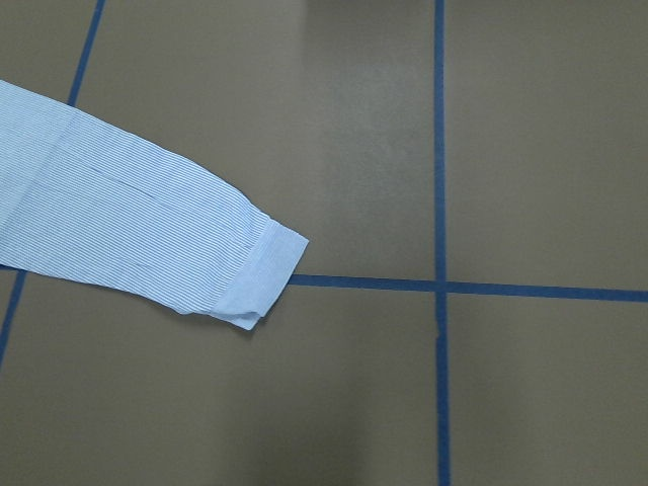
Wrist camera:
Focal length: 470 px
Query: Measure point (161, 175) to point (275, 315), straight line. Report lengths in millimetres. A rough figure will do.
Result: 189
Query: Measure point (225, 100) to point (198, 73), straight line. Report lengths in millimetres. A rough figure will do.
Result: 49
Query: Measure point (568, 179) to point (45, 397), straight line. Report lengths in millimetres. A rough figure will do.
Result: 519
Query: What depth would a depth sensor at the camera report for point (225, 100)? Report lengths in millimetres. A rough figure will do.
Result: 500
